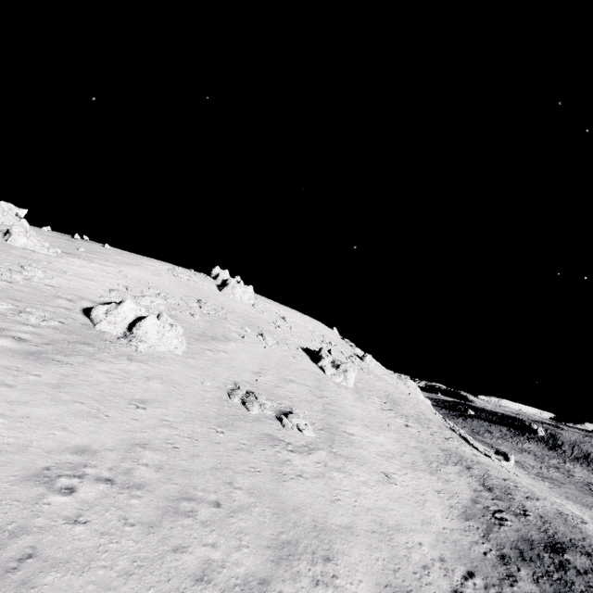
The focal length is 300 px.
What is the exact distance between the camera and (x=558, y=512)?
24078 mm

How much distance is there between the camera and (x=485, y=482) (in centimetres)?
2620

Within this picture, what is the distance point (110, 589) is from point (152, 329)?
16.9m

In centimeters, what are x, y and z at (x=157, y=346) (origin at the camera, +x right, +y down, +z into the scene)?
(-1060, 386, 2269)

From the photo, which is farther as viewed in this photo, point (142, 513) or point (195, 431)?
point (195, 431)

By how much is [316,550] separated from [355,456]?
1041 cm

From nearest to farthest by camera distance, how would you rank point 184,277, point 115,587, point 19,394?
1. point 115,587
2. point 19,394
3. point 184,277

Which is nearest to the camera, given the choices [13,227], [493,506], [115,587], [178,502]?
[115,587]

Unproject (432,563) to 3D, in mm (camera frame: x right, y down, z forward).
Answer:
(6474, 12749, 14141)

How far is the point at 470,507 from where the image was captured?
2120cm

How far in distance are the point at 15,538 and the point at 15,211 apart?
1955 inches

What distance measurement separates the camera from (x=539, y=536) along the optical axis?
19609 mm

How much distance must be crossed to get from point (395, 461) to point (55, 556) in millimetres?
22338

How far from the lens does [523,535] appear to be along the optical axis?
19.3 m

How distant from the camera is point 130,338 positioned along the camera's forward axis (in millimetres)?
21594

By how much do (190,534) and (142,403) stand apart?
25.7 ft

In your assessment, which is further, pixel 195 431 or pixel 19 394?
pixel 195 431

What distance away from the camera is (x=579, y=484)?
2697 inches

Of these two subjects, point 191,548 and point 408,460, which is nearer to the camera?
point 191,548

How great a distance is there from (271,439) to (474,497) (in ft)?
56.7

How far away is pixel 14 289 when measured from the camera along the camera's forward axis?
2205 centimetres

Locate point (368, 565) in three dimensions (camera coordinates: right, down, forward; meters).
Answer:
(2.98, 11.17, 12.30)

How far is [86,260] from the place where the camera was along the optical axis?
35.4 meters
